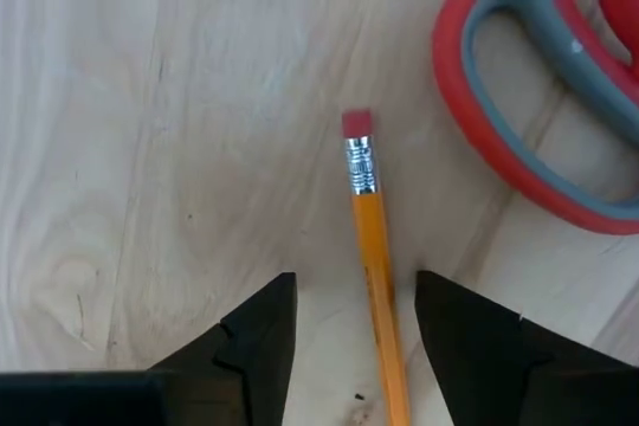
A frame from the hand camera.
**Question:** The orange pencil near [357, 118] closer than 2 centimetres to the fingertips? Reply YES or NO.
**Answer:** NO

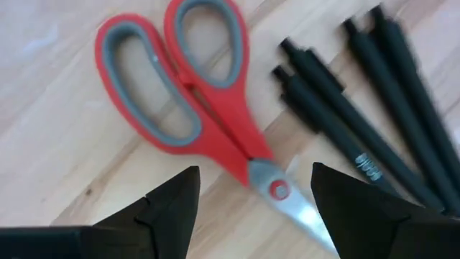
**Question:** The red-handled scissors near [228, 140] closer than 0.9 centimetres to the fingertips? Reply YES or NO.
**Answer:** NO

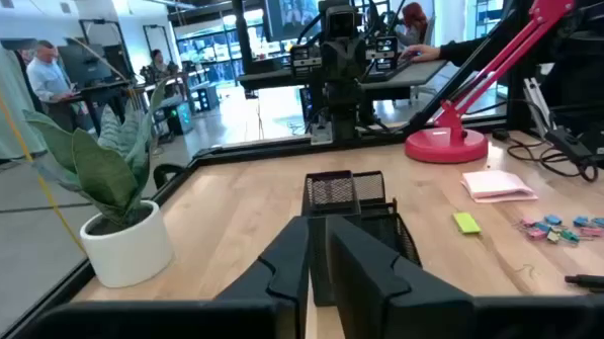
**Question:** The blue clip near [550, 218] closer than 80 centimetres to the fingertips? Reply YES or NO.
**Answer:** YES

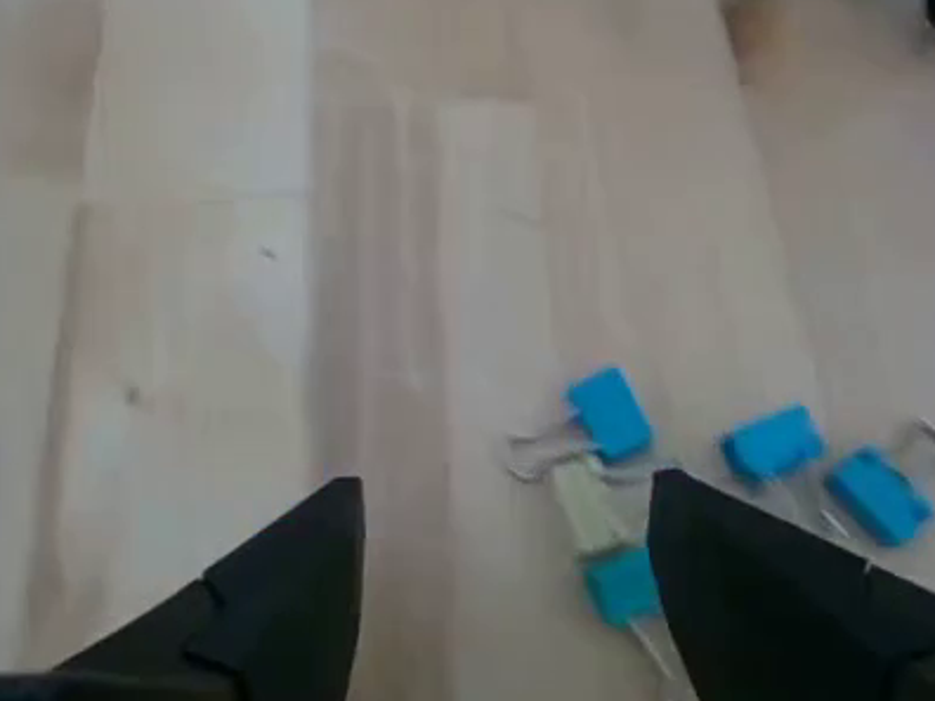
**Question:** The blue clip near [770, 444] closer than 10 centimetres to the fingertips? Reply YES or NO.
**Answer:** YES

